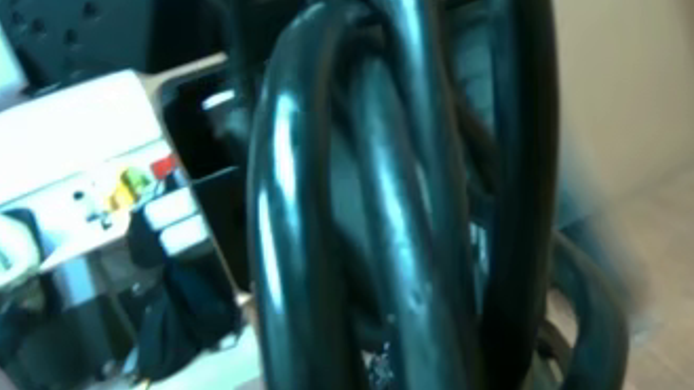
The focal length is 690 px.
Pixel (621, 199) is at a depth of 99.0 centimeters.
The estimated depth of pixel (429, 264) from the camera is 6.8 centimeters.
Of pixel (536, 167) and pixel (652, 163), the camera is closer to pixel (536, 167).
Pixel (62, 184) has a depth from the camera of 365.4 centimeters.
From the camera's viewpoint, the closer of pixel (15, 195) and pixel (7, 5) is pixel (7, 5).
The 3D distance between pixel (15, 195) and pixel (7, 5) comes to 372.6 centimeters.
